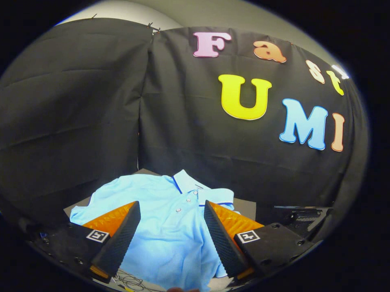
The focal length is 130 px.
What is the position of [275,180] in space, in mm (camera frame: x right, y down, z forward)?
(526, 246, 689)

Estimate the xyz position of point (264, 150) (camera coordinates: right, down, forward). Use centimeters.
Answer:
(42.3, 2.7, 70.8)

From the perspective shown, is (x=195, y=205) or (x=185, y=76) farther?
(x=185, y=76)

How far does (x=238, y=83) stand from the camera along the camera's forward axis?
0.673 metres

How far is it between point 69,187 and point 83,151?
11.12 inches

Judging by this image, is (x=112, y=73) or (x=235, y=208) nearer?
(x=235, y=208)

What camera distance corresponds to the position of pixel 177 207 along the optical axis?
0.226m

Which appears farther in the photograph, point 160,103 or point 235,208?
point 160,103

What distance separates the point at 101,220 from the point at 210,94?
2.591 feet

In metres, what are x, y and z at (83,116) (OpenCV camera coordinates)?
(-0.566, -0.180, 0.477)

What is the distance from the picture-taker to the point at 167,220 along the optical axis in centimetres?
18.9

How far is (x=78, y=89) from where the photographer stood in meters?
0.391

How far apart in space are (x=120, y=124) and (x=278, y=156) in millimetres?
987

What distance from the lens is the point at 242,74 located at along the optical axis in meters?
0.650

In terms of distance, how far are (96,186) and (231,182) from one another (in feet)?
2.856

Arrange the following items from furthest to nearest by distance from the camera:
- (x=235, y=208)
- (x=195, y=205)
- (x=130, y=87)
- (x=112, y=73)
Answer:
(x=130, y=87) → (x=112, y=73) → (x=235, y=208) → (x=195, y=205)

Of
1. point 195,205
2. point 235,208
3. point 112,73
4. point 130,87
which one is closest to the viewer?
point 195,205

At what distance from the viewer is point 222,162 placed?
2.594 ft

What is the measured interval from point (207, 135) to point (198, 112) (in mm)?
161

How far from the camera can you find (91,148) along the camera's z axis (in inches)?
21.92

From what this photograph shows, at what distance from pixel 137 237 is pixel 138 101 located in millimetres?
835

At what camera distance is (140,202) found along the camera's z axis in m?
0.219

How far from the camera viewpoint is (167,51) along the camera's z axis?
2.191ft
